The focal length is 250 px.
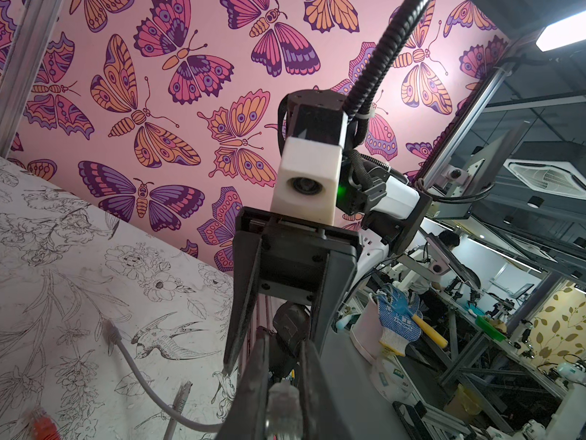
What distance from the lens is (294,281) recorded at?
207 mm

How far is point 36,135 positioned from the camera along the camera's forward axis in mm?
596

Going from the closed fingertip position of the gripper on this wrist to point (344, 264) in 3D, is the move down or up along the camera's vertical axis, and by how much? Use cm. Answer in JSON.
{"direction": "up", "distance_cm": 2.0}

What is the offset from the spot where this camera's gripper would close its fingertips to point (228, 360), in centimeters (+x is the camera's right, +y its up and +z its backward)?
(-3.3, -2.8, -5.0)

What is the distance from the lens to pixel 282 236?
181mm

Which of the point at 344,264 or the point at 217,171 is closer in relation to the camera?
the point at 344,264

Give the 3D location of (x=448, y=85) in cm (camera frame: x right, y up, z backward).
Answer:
(42.9, 34.9, -69.6)

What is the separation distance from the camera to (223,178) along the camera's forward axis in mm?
689

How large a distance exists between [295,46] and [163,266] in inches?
23.96

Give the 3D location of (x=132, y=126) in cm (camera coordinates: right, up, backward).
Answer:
(-41.9, 22.7, -62.0)

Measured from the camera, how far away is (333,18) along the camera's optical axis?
24.40 inches

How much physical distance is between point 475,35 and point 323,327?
86.4 centimetres

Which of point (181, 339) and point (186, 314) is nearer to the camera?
point (181, 339)

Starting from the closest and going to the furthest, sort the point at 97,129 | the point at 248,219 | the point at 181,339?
1. the point at 248,219
2. the point at 181,339
3. the point at 97,129

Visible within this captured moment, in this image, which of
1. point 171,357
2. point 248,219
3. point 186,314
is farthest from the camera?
point 186,314

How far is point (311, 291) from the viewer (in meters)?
0.20

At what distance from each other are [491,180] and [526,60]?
1.040ft

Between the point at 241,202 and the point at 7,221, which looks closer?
the point at 7,221

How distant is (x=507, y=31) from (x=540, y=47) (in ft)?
0.41

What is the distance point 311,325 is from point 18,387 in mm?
343

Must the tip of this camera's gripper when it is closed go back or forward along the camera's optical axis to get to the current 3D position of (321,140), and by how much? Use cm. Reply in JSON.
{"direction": "forward", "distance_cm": 3.5}

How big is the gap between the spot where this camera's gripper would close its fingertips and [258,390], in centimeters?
2.6

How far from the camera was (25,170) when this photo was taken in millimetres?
563

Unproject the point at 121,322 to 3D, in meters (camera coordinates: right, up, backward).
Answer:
(-0.283, -0.157, -0.397)

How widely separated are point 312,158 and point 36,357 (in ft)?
1.34

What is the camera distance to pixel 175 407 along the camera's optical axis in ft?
1.12

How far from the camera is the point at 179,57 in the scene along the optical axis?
0.59 metres
